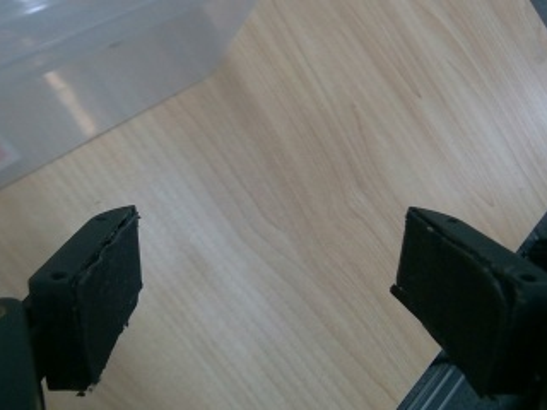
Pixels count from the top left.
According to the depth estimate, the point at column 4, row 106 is 16.1 cm from the camera.
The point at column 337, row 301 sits 22.1 cm from the camera.
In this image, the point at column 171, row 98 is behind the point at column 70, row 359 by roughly 13.2 cm.
